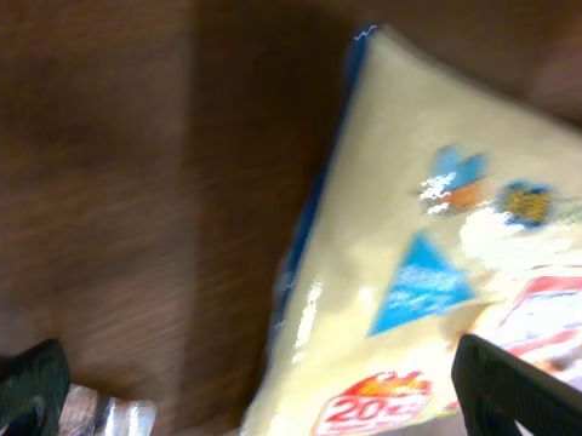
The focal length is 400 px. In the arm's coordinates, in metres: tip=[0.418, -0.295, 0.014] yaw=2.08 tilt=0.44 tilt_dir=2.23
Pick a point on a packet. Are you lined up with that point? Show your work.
Packet: at (473, 234)
Where the gripper would land: (227, 307)
Offset right in the picture ≈ 0.079 m
Offset up in the picture ≈ 0.016 m
Picture right, in the arm's axes = (cos(yaw), sin(yaw)) = (cos(2.08), sin(2.08)) = (-0.487, 0.873)
Picture up, in the arm's axes = (-sin(yaw), cos(yaw)) = (-0.873, -0.487)
Move = offset right × picture right + offset up × picture up = 0.079 × (-0.487, 0.873) + 0.016 × (-0.873, -0.487) = (-0.052, 0.061) m
Target = tip + move = (0.418, -0.295) + (-0.052, 0.061) = (0.366, -0.234) m
Distance to move = √((-0.052)² + 0.061²) = 0.080 m
Lined up (within 0.02 m)? 0.080 ≥ 0.02, so no
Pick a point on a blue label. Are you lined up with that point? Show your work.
Blue label: at (429, 288)
Where the gripper would land: (227, 307)
Offset right in the picture ≈ 0.067 m
Offset up in the picture ≈ -0.003 m
Picture right, in the arm's axes = (cos(yaw), sin(yaw)) = (cos(2.08), sin(2.08)) = (-0.487, 0.873)
Picture up, in the arm's axes = (-sin(yaw), cos(yaw)) = (-0.873, -0.487)
Move = offset right × picture right + offset up × picture up = 0.067 × (-0.487, 0.873) + (-0.003) × (-0.873, -0.487) = (-0.030, 0.060) m
Target = tip + move = (0.418, -0.295) + (-0.030, 0.060) = (0.388, -0.235) m
Distance to move = √((-0.030)² + 0.060²) = 0.067 m
Lined up (within 0.02 m)? 0.067 ≥ 0.02, so no
